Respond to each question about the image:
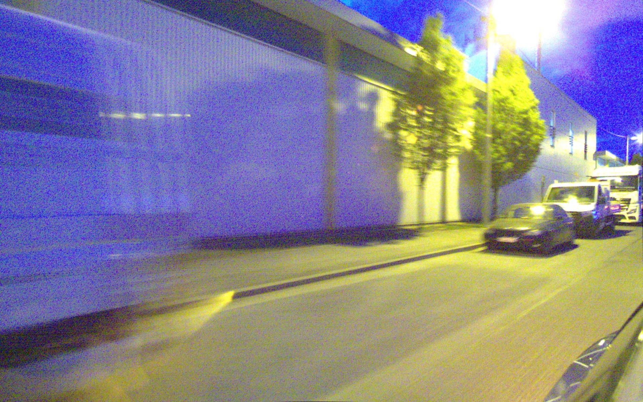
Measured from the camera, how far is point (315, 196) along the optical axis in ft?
38.5

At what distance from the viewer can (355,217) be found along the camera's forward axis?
1308 cm

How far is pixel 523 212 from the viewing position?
11.6m

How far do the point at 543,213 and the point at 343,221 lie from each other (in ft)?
23.5

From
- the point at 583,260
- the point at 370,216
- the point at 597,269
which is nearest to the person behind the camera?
the point at 597,269

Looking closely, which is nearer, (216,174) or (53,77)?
(53,77)

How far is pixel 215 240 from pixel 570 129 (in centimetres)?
3796

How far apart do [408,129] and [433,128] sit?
3.13ft

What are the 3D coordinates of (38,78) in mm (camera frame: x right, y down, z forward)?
(-1643, -675, 1957)

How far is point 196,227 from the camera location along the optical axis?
8.98 metres

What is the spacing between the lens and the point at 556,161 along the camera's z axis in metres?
30.2

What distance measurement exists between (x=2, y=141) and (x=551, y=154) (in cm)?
3538

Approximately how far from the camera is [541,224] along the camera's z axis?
31.0ft

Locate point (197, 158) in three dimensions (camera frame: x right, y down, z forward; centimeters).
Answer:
(-322, -100, 897)

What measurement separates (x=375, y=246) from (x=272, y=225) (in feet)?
10.9

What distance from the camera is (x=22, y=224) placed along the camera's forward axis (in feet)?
6.01

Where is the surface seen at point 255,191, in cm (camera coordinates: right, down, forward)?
(-188, -18, 1015)

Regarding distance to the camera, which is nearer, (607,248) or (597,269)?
(597,269)

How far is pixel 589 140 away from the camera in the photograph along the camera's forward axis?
39.3 meters

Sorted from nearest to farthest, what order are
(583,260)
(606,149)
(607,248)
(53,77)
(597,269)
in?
(53,77)
(597,269)
(583,260)
(607,248)
(606,149)

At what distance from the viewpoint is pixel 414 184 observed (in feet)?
51.4

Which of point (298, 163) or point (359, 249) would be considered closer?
point (359, 249)

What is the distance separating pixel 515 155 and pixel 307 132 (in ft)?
38.8
